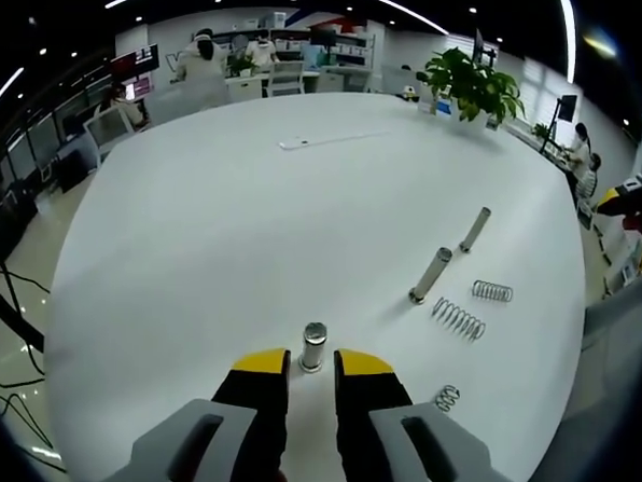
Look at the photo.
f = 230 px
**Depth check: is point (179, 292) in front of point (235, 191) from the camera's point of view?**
yes

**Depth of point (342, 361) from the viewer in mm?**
89 mm

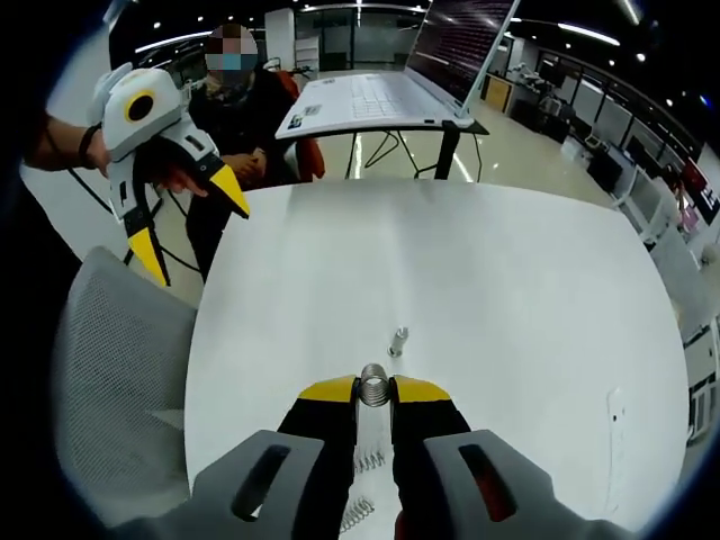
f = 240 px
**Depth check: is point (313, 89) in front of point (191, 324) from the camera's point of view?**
no

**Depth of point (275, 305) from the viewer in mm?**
266 mm

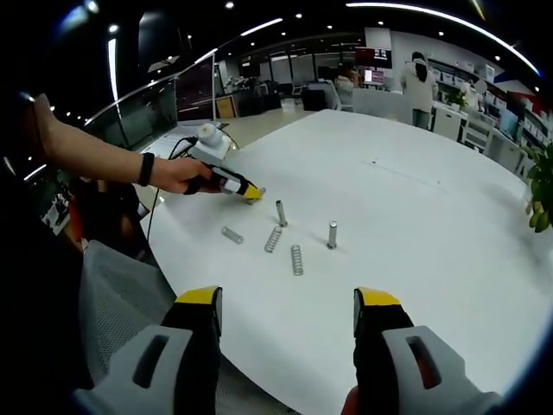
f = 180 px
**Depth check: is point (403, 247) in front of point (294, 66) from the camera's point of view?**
yes

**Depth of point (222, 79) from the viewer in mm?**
4313 mm

